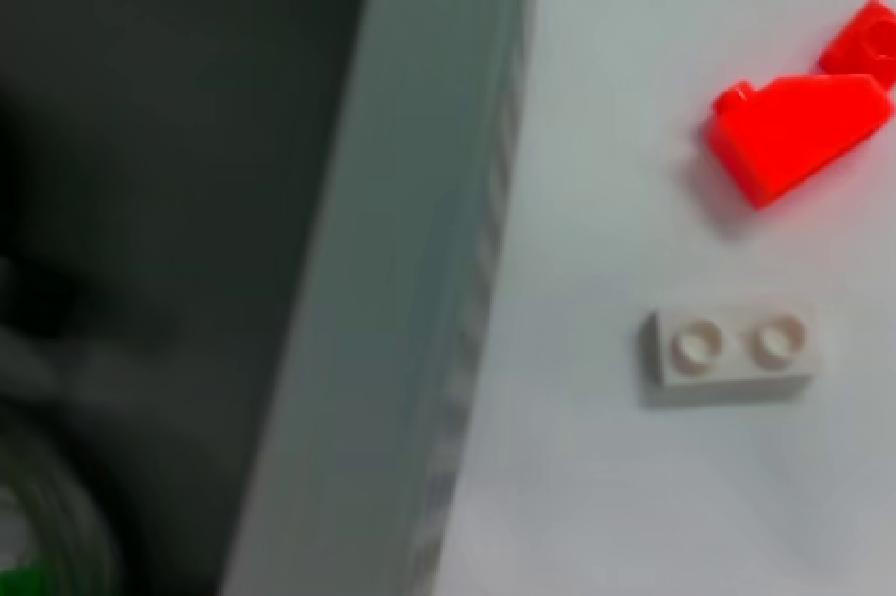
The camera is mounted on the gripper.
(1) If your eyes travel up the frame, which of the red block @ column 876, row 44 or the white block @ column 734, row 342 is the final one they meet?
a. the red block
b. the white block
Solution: a. the red block
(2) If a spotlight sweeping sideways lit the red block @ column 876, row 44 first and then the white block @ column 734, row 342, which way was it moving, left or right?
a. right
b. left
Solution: b. left
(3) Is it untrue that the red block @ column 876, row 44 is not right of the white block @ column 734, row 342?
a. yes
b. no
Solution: a. yes
